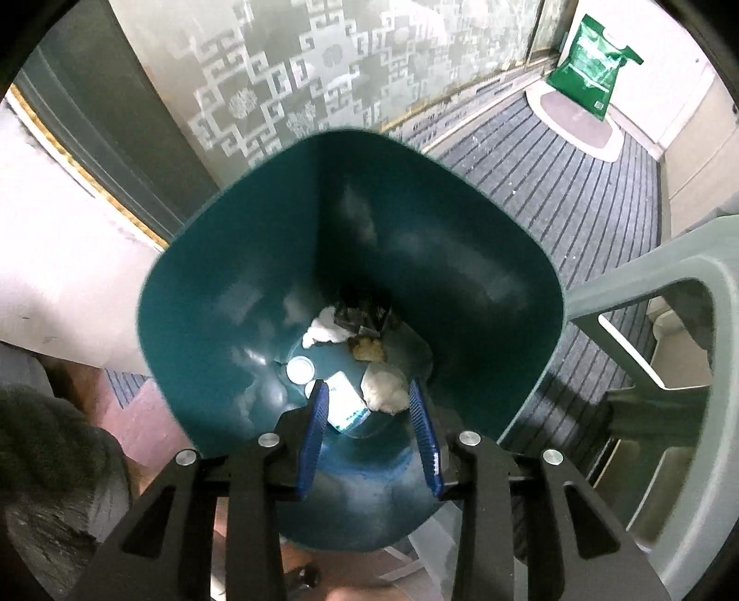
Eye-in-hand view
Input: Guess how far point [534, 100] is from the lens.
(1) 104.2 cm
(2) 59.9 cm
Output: 2
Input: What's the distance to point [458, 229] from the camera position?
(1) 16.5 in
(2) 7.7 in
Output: 2
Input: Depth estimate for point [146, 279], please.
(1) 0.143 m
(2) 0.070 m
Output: 1
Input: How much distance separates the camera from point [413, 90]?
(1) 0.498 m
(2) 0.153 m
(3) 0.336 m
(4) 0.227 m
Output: 3
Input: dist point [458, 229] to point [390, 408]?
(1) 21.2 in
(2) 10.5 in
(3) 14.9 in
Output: 2
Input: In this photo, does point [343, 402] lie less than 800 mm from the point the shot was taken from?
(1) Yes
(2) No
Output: 1
